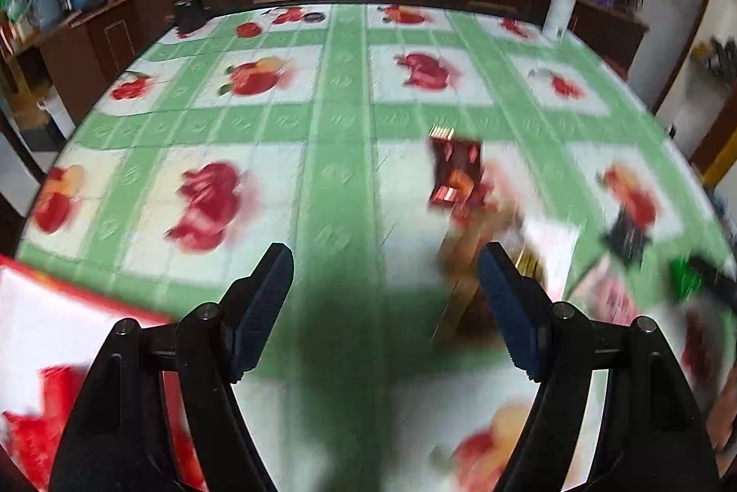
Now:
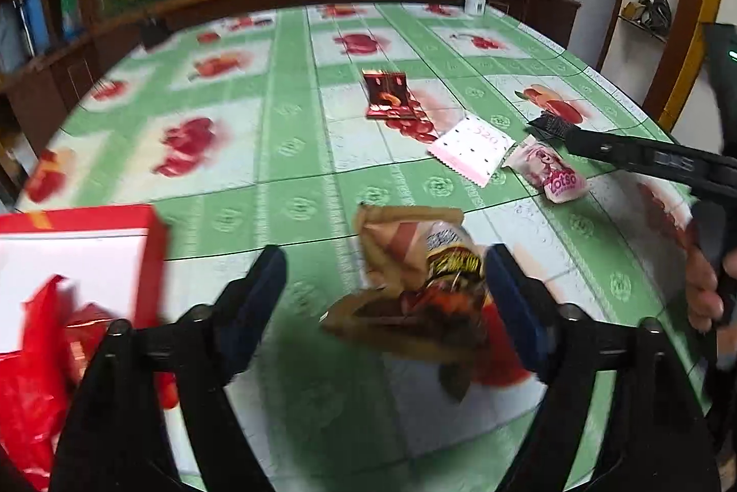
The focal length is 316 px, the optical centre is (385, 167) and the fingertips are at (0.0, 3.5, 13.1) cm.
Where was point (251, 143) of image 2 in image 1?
[285, 221]
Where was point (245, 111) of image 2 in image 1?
[282, 163]
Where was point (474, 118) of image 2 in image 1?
[551, 218]
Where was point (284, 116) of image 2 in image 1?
[328, 183]
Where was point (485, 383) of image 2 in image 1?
out of view
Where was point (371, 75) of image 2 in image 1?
[440, 140]
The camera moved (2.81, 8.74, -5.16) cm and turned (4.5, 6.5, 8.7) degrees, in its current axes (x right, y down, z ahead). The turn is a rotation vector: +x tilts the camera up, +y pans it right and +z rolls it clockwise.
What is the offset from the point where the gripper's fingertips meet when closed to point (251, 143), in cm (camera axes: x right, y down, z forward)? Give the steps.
Match in image 1: (285, 221)
Lens distortion: small
Corrected for the turn = (285, 221) rotated by (-4.5, -6.5, -8.7) degrees = (254, 268)
Parallax in y = 268 - 143 = 125 px
Pixels from centre = 268 - 167 = 101 px
Depth = (focal length · move down - pixels from centre · move ahead) / parallax = (316 · 8.74 - 101 · (-5.16)) / 125 = (2761.84 - (-521.16)) / 125 = 3283 / 125 = 26.3 cm
Right of the camera ≈ -11.9 cm
Down from the camera ≈ -2.1 cm
From the fingertips = (right, down, depth) - fingertips = (-11.9, -2.1, 26.3) - (0.0, 3.5, 13.1) = (-11.9, -5.6, 13.2) cm
Between the fingers? no
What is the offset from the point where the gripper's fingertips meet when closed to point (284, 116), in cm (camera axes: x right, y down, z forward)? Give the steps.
Match in image 1: (328, 183)
Lens distortion: small
Corrected for the turn = (328, 183) rotated by (-4.5, -6.5, -8.7) degrees = (295, 220)
Parallax in y = 220 - 116 = 104 px
Pixels from centre = 220 - 167 = 53 px
Depth = (focal length · move down - pixels from centre · move ahead) / parallax = (316 · 8.74 - 53 · (-5.16)) / 104 = (2761.84 - (-273.48)) / 104 = 3035.32 / 104 = 29.2 cm
Right of the camera ≈ -9.7 cm
Down from the camera ≈ -4.9 cm
From the fingertips = (right, down, depth) - fingertips = (-9.7, -4.9, 29.2) - (0.0, 3.5, 13.1) = (-9.7, -8.4, 16.1) cm
Between the fingers? no
